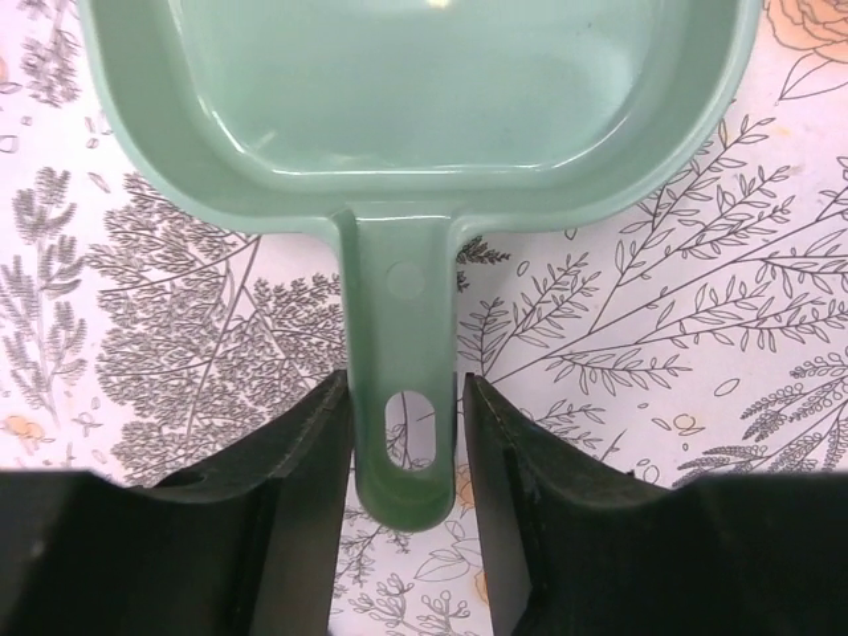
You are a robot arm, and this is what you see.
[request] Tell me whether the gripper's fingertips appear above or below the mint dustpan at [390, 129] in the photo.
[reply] below
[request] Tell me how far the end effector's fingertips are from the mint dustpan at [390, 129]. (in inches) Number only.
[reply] 2.8
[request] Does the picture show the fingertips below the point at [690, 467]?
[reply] no
